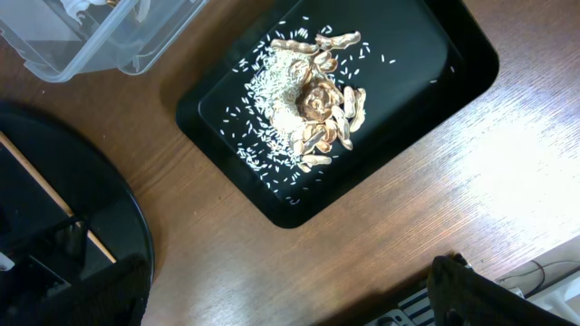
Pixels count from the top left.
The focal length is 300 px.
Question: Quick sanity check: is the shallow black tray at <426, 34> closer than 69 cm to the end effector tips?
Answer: Yes.

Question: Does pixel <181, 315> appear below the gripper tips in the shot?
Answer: Yes.

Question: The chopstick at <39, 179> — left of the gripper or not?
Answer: Yes.

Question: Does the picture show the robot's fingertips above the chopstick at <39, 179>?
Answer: No.

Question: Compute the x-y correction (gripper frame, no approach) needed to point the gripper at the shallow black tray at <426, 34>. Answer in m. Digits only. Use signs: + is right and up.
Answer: [0.135, 0.066]

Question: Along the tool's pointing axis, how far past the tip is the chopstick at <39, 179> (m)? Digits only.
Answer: 0.264

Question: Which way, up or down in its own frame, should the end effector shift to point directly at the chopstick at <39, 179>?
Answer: down

